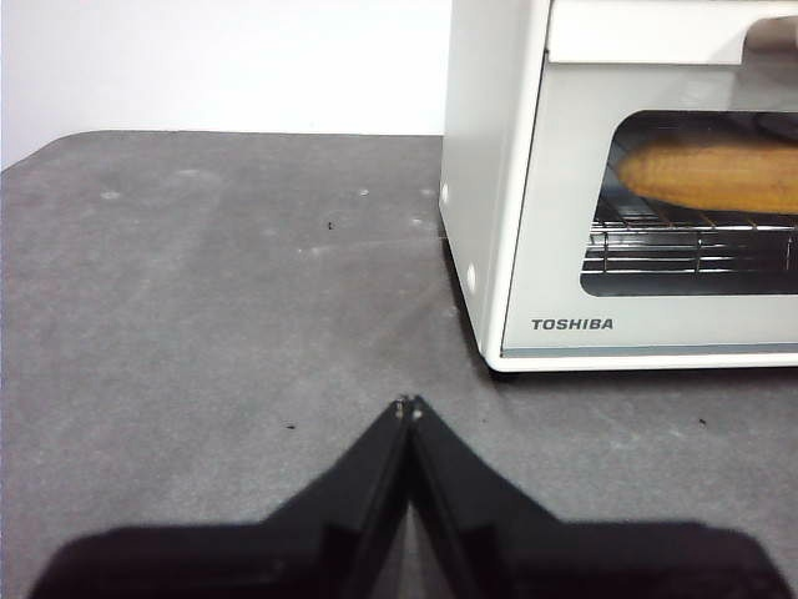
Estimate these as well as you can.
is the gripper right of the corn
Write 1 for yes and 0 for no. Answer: 0
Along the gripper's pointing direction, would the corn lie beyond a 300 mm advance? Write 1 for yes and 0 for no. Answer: 0
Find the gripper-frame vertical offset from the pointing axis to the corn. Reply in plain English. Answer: Shift 36 mm up to line up.
